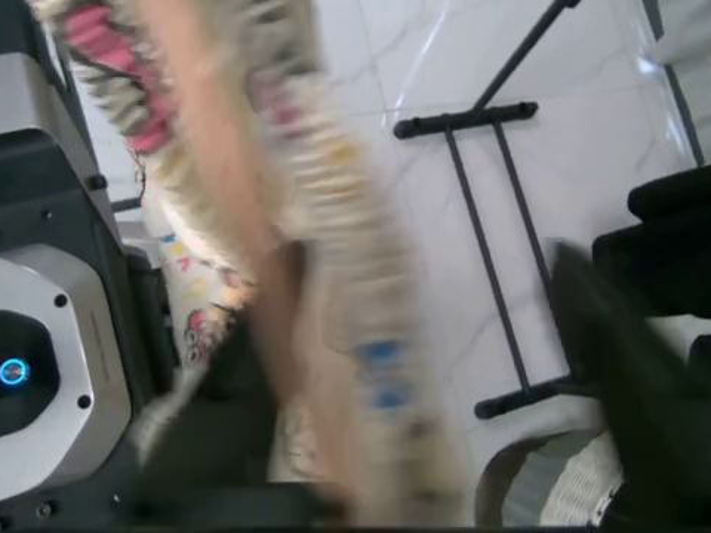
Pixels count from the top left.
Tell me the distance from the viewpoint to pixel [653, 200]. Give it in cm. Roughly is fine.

approx. 79 cm

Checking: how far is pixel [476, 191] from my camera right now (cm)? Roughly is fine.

approx. 121 cm

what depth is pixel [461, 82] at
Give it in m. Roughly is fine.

approx. 1.26 m

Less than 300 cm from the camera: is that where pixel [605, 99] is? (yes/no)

yes

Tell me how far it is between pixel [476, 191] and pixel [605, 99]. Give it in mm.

approx. 521 mm

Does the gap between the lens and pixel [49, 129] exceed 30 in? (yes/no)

no

